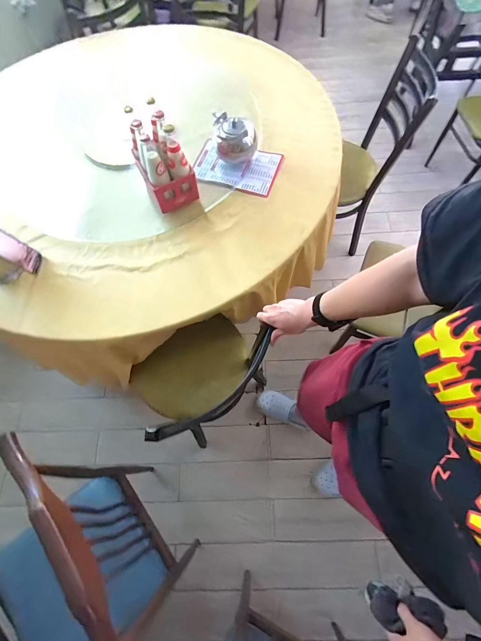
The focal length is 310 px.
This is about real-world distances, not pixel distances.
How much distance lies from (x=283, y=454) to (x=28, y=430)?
1188 millimetres

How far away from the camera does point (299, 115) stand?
46.49 inches

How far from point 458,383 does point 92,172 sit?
4.241ft

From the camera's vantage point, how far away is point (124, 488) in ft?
3.396

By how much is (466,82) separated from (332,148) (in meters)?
1.565

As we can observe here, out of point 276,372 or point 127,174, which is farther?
point 276,372

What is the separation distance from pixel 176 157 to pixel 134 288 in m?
0.375

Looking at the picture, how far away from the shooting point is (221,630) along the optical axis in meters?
1.178

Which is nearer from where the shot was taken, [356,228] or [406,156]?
[356,228]

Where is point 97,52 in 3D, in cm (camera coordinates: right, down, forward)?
(-66.8, -124.8, 144.8)

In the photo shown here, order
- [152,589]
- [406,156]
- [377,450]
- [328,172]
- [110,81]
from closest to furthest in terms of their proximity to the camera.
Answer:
1. [377,450]
2. [152,589]
3. [328,172]
4. [110,81]
5. [406,156]

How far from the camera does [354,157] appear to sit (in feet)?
4.561

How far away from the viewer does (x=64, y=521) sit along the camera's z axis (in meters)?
0.536

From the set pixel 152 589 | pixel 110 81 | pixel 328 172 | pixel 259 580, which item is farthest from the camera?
pixel 110 81

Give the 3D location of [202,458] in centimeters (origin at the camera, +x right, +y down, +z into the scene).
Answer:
(-17.1, 62.2, 140.0)

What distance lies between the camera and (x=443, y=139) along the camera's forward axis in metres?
1.860

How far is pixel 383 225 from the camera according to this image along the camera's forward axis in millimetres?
1921

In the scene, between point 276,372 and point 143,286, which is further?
point 276,372

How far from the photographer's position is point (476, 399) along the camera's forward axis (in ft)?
0.768

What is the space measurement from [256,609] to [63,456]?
1.041m

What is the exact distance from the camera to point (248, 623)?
2.866 feet

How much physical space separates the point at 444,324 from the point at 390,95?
156.1 cm

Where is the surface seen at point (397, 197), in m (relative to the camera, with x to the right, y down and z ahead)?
(1.015, -0.797, 2.007)
